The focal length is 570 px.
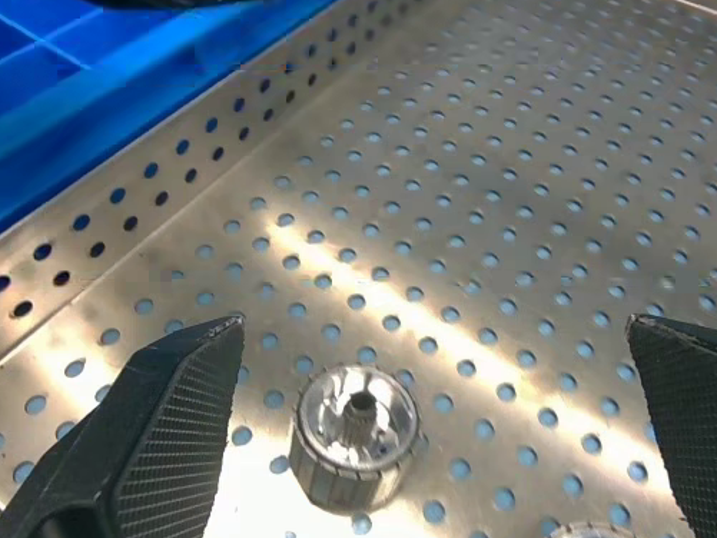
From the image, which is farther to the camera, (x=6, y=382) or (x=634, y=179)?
(x=634, y=179)

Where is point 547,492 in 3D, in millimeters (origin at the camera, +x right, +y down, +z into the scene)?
(62, 74, 185)

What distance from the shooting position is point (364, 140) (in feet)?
0.906

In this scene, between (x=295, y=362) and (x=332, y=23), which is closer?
(x=295, y=362)

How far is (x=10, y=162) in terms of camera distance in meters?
0.179

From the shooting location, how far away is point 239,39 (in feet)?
0.775

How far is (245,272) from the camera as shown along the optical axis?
0.230 metres

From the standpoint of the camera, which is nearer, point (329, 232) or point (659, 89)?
point (329, 232)

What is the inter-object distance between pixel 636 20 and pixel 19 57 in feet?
1.116

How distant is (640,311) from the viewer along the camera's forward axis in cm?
22.7

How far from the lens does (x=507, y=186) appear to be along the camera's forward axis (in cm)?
26.3

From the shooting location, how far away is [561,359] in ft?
0.700

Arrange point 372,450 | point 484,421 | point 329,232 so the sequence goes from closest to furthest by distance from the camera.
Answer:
point 372,450 < point 484,421 < point 329,232

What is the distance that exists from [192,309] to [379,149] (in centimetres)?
11.7

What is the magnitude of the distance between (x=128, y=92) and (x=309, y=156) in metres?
0.089

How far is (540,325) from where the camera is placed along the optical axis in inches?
8.80

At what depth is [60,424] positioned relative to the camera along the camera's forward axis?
7.62 inches

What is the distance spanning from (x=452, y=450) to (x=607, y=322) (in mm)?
84

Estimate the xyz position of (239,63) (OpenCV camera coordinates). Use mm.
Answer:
(-51, -88, 242)

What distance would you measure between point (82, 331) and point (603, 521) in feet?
0.636

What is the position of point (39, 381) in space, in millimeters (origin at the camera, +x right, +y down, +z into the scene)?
(-113, 40, 202)

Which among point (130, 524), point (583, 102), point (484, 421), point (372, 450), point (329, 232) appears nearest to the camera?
point (130, 524)
